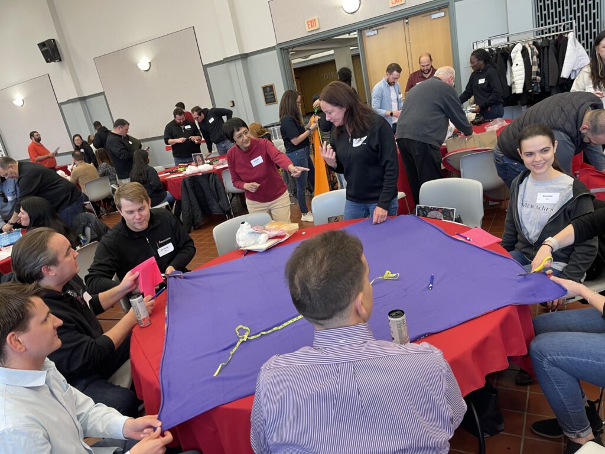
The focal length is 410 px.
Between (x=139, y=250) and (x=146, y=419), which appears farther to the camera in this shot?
(x=139, y=250)

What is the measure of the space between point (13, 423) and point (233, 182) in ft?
9.24

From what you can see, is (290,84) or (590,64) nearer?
(590,64)

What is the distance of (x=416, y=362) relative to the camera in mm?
1000

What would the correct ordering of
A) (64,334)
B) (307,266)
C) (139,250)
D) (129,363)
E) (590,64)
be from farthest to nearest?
(590,64) → (139,250) → (129,363) → (64,334) → (307,266)

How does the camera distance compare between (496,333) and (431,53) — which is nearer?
(496,333)

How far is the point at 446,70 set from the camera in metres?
3.88

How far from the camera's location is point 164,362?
1591 millimetres

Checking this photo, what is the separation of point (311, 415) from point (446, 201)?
2215mm

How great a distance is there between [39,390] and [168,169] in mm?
6008

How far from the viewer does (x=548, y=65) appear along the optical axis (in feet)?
19.3

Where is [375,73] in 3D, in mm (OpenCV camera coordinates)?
(1381, -2902, 7816)

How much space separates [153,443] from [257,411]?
0.46 meters

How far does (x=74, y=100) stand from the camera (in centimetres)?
1061

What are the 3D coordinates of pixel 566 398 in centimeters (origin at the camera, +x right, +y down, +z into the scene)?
(100, 65, 156)

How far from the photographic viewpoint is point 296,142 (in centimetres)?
519

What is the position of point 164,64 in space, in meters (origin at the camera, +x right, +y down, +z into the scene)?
(-3.09, -3.63, 9.25)

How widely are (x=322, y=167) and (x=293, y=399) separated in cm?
458

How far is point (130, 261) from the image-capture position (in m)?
2.59

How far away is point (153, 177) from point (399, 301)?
14.6ft

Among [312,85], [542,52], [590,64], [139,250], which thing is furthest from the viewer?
[312,85]

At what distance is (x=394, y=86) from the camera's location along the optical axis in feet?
19.0

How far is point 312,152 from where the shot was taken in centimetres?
664
